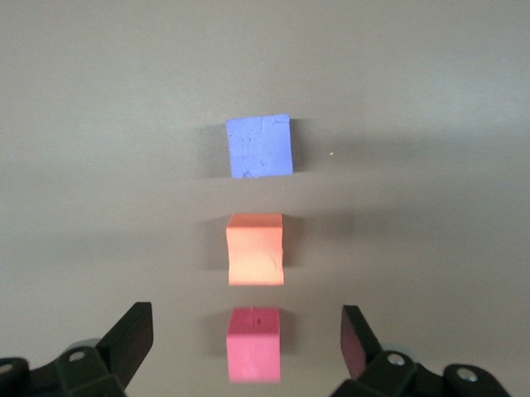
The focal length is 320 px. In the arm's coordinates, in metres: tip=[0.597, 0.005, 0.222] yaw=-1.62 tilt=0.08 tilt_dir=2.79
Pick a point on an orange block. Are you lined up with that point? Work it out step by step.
Orange block: at (252, 233)
Going straight down, the gripper lands at: (261, 233)
Offset right in the picture ~ -0.010 m
Offset up in the picture ~ 0.001 m
Picture right, in the arm's axes = (cos(yaw), sin(yaw)) = (cos(-1.62), sin(-1.62)) = (-0.049, -0.999)
Picture up, in the arm's axes = (-sin(yaw), cos(yaw)) = (0.999, -0.049)
Move = offset right * picture right + offset up * picture up = -0.010 * (-0.049, -0.999) + 0.001 * (0.999, -0.049) = (0.001, 0.010) m
New position = tip + move = (0.597, 0.005) + (0.001, 0.010) = (0.598, 0.015) m
Length of the move = sqrt(0.001**2 + 0.010**2) = 0.010 m
Lined up (within 0.02 m)? 0.010 < 0.02, so yes
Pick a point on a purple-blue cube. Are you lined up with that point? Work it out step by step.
Purple-blue cube: at (258, 140)
Going straight down, the gripper lands at: (261, 233)
Offset right in the picture ~ -0.001 m
Offset up in the picture ~ 0.097 m
Picture right, in the arm's axes = (cos(yaw), sin(yaw)) = (cos(-1.62), sin(-1.62)) = (-0.049, -0.999)
Picture up, in the arm's axes = (-sin(yaw), cos(yaw)) = (0.999, -0.049)
Move = offset right * picture right + offset up * picture up = -0.001 * (-0.049, -0.999) + 0.097 * (0.999, -0.049) = (0.097, -0.004) m
New position = tip + move = (0.597, 0.005) + (0.097, -0.004) = (0.694, 0.001) m
Length of the move = sqrt(0.097**2 + (-0.004)**2) = 0.097 m
Lined up (within 0.02 m)? 0.097 >= 0.02, so no
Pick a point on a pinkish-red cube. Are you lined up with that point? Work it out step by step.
Pinkish-red cube: at (252, 338)
Going straight down, the gripper lands at: (261, 233)
Offset right in the picture ~ -0.013 m
Offset up in the picture ~ -0.122 m
Picture right, in the arm's axes = (cos(yaw), sin(yaw)) = (cos(-1.62), sin(-1.62)) = (-0.049, -0.999)
Picture up, in the arm's axes = (-sin(yaw), cos(yaw)) = (0.999, -0.049)
Move = offset right * picture right + offset up * picture up = -0.013 * (-0.049, -0.999) + (-0.122) * (0.999, -0.049) = (-0.121, 0.019) m
New position = tip + move = (0.597, 0.005) + (-0.121, 0.019) = (0.476, 0.024) m
Length of the move = sqrt((-0.121)**2 + 0.019**2) = 0.122 m
Lined up (within 0.02 m)? 0.122 >= 0.02, so no
